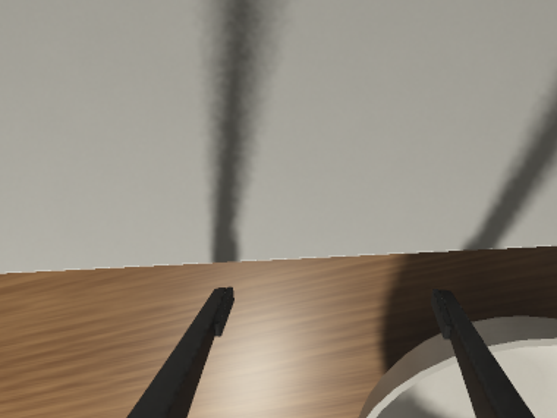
<question>What move in the plane normal to the approach direction makes the tool tip face the box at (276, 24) head-on? Round it. Tell me briefly.</question>
<answer>Go 1 cm to the left and 8 cm up.</answer>
<question>need to line the fingers up with the spot at (28, 282), which way, left or right? Tell me briefly.</question>
<answer>Left, that's it.</answer>
<question>Determine whether the gripper is lined up with the spot at (392, 272) to a tolerance of 4 cm. Return a boolean.</question>
<answer>True</answer>
<question>The spot at (367, 272): nearer than 6 cm to the end effector's fingertips? Return a boolean.</question>
<answer>True</answer>
